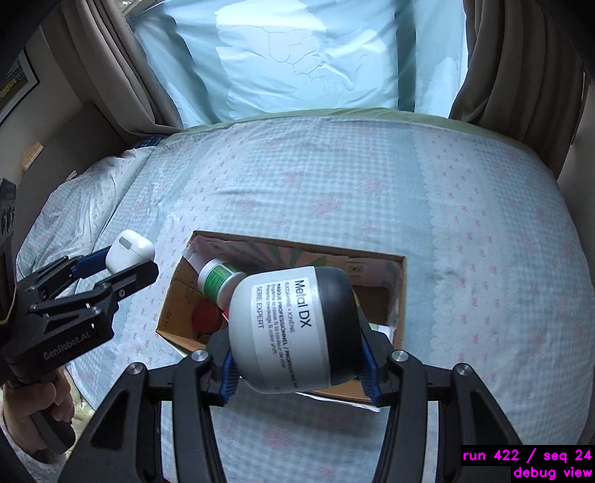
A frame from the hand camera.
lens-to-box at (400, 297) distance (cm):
22.7
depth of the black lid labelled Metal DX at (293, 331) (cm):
7.6
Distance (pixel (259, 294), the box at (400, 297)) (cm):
19.3
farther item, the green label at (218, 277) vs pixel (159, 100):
pixel (159, 100)
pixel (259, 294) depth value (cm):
8.6
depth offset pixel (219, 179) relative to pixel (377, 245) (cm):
17.5
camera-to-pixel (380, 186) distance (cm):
41.4
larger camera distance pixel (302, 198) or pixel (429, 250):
pixel (302, 198)
